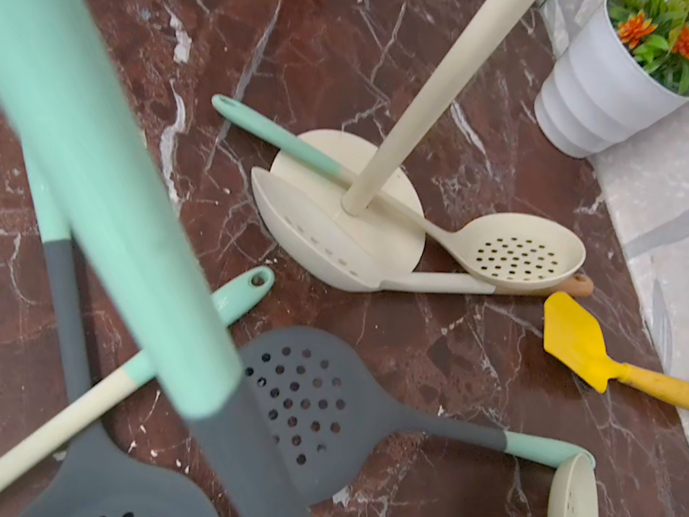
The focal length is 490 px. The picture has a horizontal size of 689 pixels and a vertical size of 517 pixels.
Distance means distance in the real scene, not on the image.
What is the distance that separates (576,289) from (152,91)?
15.54 inches

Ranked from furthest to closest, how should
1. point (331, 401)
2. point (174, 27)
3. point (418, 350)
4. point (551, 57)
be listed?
point (551, 57)
point (174, 27)
point (418, 350)
point (331, 401)

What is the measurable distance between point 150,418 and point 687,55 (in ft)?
1.718

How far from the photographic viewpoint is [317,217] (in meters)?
0.374

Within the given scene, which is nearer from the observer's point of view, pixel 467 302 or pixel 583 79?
pixel 467 302

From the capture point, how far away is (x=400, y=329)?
1.229 ft

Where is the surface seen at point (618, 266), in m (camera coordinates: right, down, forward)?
(0.293, 0.010, 0.525)

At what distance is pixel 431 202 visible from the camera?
44.8cm

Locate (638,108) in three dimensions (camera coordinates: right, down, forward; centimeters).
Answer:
(28.8, -13.5, 49.4)

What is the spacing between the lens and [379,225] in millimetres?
404

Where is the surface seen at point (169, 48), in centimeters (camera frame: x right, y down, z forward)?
(-13.9, -15.4, 39.8)

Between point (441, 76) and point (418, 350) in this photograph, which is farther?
point (418, 350)

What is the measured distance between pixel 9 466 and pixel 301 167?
0.872 ft

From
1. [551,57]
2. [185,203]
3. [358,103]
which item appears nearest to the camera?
[185,203]

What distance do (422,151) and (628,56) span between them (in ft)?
0.668

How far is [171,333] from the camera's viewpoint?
0.052 meters

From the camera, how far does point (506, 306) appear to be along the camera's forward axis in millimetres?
432

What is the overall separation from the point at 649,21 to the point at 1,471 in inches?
23.22

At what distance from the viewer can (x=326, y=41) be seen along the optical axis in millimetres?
481

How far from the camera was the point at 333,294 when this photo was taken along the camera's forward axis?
363 mm

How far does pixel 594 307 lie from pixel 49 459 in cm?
46.8

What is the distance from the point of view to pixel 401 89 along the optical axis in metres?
0.499

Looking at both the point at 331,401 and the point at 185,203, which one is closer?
the point at 331,401
